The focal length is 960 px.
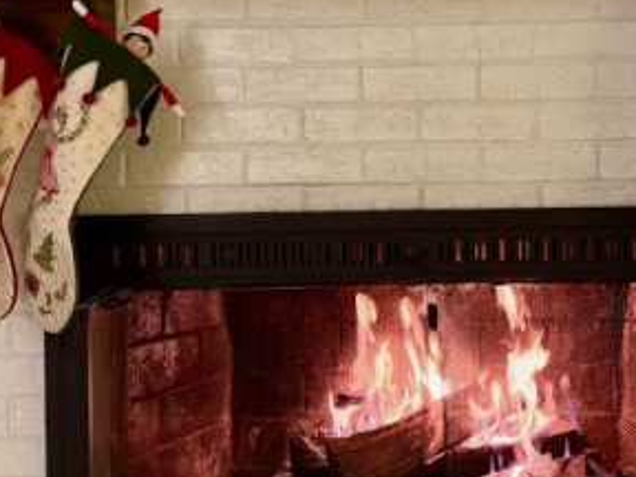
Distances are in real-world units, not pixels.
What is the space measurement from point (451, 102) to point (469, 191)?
18cm

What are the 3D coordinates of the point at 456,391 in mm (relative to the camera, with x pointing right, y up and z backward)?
(287, -318, -1987)

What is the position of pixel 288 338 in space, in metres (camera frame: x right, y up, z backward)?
(-0.06, -0.21, -2.01)

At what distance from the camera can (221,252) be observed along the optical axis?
6.27 ft

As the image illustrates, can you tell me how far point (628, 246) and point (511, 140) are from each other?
1.01ft

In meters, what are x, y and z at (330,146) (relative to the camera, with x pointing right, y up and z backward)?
(0.03, 0.18, -1.89)

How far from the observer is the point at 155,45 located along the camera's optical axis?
191cm

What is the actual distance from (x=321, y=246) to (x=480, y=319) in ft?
1.19

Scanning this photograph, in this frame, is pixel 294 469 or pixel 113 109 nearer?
pixel 113 109

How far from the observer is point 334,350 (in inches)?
78.6

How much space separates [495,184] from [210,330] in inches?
25.7

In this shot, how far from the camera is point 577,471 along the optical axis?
196 cm

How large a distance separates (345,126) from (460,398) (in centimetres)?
61

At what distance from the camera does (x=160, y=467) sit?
203 cm

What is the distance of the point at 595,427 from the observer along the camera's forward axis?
195 centimetres

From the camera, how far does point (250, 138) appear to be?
1.91 m

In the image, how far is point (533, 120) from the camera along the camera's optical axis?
1.84 m

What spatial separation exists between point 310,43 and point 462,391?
774 millimetres

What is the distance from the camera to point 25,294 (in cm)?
191

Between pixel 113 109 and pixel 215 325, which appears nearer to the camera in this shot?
pixel 113 109
